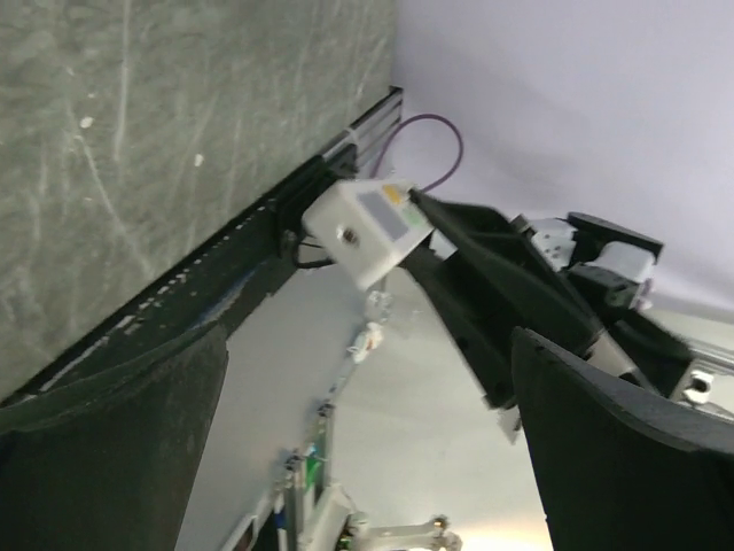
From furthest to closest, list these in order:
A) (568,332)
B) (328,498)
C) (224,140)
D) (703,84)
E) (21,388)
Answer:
(328,498) → (703,84) → (224,140) → (21,388) → (568,332)

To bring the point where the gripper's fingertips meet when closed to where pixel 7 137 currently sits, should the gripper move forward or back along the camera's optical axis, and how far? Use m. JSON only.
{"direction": "forward", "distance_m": 0.105}

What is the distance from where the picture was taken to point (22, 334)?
0.298 meters

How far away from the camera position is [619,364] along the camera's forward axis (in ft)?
0.837

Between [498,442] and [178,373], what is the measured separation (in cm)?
152.5

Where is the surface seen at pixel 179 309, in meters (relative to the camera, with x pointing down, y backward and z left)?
(0.029, -0.433, 0.161)

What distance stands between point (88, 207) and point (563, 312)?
0.289m

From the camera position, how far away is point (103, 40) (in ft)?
0.942

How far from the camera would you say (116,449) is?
92mm

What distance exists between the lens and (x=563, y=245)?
0.595 meters

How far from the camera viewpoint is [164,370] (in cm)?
11.1

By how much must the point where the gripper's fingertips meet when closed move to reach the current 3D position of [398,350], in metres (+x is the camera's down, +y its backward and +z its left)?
(0.195, -1.257, -0.092)

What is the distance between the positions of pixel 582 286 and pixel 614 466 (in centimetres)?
32.9

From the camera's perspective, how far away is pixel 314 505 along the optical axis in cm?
104.4

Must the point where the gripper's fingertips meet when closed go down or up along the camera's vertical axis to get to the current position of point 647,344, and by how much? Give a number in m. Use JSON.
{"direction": "down", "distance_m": 0.027}

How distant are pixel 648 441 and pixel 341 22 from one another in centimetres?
56.5

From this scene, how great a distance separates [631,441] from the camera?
7.5cm

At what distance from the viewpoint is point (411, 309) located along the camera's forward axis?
3.375 ft

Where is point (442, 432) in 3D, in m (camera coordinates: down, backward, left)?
(0.500, -1.569, -0.242)

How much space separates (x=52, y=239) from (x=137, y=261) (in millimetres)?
73

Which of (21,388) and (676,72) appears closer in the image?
(21,388)

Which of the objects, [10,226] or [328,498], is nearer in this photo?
[10,226]

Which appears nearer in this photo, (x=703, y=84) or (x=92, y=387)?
(x=92, y=387)

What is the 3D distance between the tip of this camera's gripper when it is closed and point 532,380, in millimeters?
50

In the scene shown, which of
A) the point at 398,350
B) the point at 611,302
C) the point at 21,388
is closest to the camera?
the point at 21,388

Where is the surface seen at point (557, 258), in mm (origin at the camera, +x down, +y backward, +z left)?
(-20, -588, -231)

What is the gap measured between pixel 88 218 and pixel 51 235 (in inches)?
1.04
